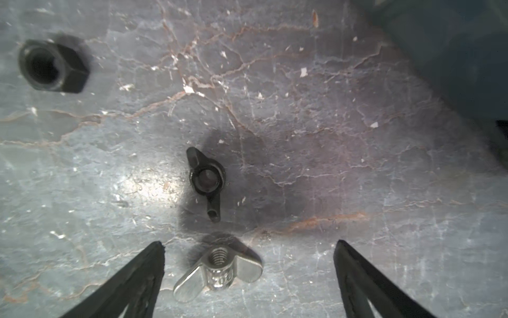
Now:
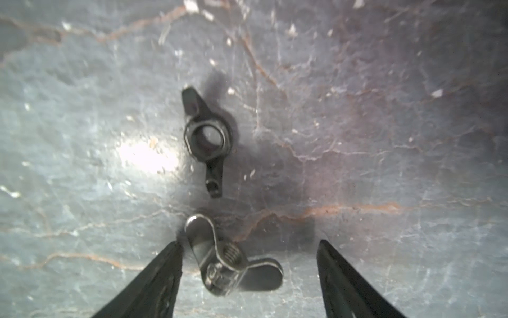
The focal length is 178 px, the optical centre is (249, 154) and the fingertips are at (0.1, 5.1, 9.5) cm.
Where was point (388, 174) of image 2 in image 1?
[351, 189]
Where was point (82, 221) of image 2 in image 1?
[112, 253]
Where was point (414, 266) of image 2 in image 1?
[392, 265]
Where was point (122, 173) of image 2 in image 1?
[143, 210]
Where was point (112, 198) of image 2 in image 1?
[135, 231]
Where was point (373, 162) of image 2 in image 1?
[337, 181]
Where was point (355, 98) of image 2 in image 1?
[313, 136]
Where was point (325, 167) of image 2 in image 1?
[300, 188]
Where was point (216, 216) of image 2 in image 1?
[218, 238]
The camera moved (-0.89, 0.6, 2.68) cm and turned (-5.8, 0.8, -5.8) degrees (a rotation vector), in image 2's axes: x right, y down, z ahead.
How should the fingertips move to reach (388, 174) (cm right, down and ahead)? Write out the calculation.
Same point in image 1: (351, 189)
Lens distortion: small
Corrected for the turn = (351, 189) rotated by (5.8, -0.8, 5.8) degrees = (343, 180)
Shift in x = 343 - 388 = -45 px
Pixels from centre = 343 - 249 = 94 px
Depth = (focal length * move right - pixels from centre * move ahead) / shift = (178 * (-0.89) - 94 * 2.68) / (-45) = (-158.42 - 251.92) / (-45) = -410.34 / (-45) = 9.1 cm
Right of the camera = (x - centre x) * depth / focal length = (388 - 249) * 9.1 / 178 = 7.1 cm
Down from the camera = (y - centre y) * depth / focal length = (174 - 154) * 9.1 / 178 = 1.0 cm
Offset = (right, down, depth) - fingertips = (7.1, 1.0, 9.1) - (0.1, 5.1, 9.5) = (7.0, -4.1, -0.4) cm
Between the fingers? no
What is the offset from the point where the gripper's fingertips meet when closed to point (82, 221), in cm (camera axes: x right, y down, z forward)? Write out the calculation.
Same point in image 1: (112, 253)
Lens distortion: small
Corrected for the turn = (112, 253) rotated by (5.8, -0.8, 5.8) degrees = (106, 218)
Shift in x = 106 - 82 = 24 px
Pixels from centre = 106 - 249 = -143 px
Depth = (focal length * move right - pixels from centre * move ahead) / shift = (178 * (-0.89) - (-143) * 2.68) / 24 = (-158.42 - (-383.24)) / 24 = 224.82 / 24 = 9.4 cm
Right of the camera ≈ -8.9 cm
Down from the camera ≈ 3.3 cm
Offset = (right, down, depth) - fingertips = (-8.9, 3.3, 9.4) - (0.1, 5.1, 9.5) = (-9.0, -1.8, -0.1) cm
Between the fingers? no
